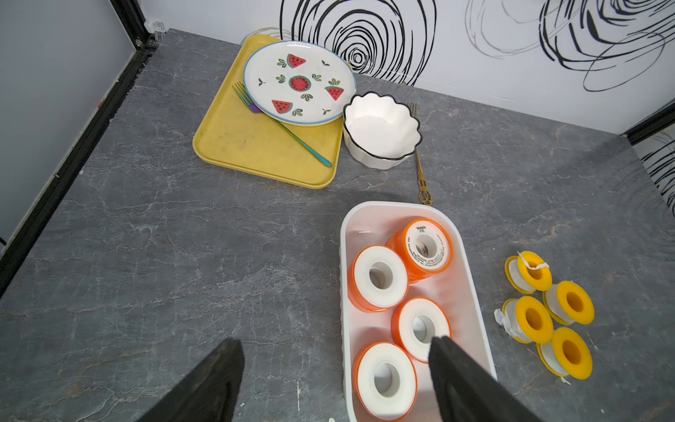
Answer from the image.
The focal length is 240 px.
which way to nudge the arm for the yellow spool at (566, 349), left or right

right

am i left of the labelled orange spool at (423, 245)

Yes

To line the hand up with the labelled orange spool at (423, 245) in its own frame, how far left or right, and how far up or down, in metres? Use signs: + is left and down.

-0.119, 0.093

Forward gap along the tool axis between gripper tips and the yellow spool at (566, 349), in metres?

0.153

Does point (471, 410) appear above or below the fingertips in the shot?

Below

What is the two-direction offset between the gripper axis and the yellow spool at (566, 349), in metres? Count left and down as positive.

-0.327, 0.223

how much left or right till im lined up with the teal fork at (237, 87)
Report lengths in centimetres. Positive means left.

17.1

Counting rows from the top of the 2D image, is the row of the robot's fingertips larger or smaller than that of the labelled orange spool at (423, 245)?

Larger

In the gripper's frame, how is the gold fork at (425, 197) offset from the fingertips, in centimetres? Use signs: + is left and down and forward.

-15.7, 7.4, 31.4

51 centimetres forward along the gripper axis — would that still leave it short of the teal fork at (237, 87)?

No

